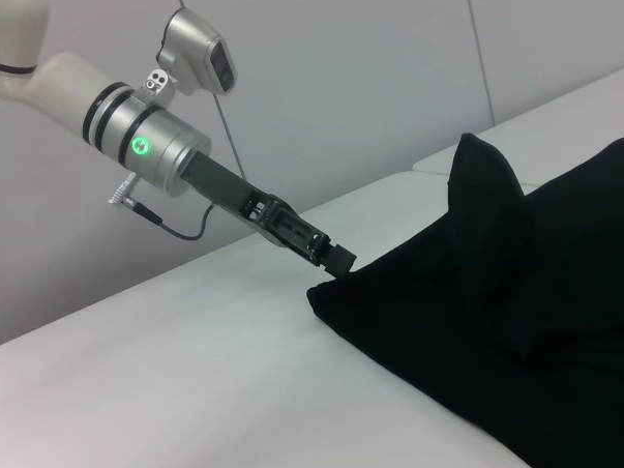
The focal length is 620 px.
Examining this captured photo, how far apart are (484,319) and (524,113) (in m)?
0.612

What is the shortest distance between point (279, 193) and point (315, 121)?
0.365 ft

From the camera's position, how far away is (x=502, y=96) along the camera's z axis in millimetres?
965

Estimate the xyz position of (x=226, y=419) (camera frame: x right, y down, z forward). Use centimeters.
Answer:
(-5.7, 12.4, 42.3)

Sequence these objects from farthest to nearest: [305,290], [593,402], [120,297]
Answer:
1. [120,297]
2. [305,290]
3. [593,402]

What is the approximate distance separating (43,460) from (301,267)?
29.2 centimetres

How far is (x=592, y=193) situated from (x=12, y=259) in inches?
25.62

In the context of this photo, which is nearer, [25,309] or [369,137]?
[25,309]

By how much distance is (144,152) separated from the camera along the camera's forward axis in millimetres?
482

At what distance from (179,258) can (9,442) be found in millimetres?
376

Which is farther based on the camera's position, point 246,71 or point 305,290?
point 246,71

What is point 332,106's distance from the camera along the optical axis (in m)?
0.877

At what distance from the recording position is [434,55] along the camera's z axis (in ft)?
2.992

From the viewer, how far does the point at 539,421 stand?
32.4 cm

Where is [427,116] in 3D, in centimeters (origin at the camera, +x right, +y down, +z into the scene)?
(17.2, -17.5, 93.0)

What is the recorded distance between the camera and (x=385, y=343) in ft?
1.459

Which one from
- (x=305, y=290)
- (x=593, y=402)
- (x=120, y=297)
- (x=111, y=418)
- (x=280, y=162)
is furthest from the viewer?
(x=280, y=162)

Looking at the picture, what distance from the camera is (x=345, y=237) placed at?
68.7 centimetres

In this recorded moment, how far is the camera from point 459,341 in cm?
41.9

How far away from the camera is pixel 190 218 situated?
0.848 meters

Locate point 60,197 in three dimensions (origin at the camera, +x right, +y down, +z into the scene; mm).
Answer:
(-306, -45, 772)

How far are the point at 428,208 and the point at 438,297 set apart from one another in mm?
223
